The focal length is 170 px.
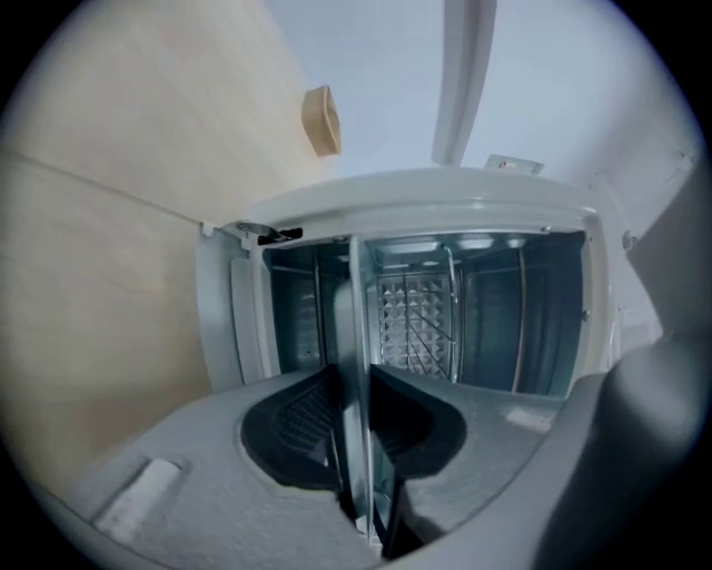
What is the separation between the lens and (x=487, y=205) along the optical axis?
0.201 ft

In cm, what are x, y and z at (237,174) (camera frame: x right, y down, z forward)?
(-8.9, -8.6, 10.4)

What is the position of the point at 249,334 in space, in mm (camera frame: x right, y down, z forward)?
(-53, 27, 78)

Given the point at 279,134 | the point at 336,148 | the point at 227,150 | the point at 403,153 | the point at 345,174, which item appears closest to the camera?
the point at 227,150

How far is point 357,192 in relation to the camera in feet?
0.227

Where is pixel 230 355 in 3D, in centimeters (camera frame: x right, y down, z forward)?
(-5.6, 3.4, 6.5)

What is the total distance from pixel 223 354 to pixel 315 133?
34.9 cm

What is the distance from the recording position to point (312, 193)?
7.3 centimetres

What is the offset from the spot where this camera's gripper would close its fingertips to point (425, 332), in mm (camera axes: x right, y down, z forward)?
(135, 42, 190)

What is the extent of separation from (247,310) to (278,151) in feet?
0.617

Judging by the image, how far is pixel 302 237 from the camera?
82 mm

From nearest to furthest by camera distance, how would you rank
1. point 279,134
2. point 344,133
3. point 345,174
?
1. point 279,134
2. point 344,133
3. point 345,174

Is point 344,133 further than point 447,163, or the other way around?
point 447,163

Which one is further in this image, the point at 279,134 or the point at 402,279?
the point at 402,279

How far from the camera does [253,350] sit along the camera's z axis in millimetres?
78

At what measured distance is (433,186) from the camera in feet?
0.208

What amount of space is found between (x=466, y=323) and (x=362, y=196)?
0.293 metres

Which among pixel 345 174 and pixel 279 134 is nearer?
pixel 279 134

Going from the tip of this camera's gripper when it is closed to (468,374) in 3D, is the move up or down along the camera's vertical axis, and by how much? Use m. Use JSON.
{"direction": "down", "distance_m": 0.113}

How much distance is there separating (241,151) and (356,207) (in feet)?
0.414

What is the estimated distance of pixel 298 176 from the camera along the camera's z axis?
0.697ft

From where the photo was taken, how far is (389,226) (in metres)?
0.074

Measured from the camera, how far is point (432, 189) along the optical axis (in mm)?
64

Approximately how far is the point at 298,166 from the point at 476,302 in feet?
1.137

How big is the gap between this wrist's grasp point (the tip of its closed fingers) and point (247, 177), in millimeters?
172

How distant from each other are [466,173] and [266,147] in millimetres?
185

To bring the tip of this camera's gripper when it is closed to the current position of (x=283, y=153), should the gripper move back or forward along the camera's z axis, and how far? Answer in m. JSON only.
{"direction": "forward", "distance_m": 0.059}
